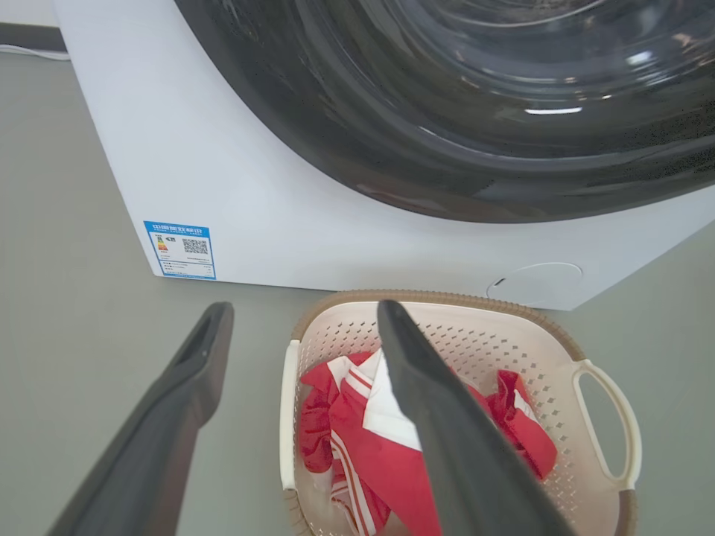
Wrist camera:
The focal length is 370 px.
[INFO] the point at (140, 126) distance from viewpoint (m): 0.264
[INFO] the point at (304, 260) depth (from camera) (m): 0.433
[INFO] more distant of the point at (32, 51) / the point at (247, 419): point at (32, 51)
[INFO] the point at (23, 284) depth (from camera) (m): 0.417
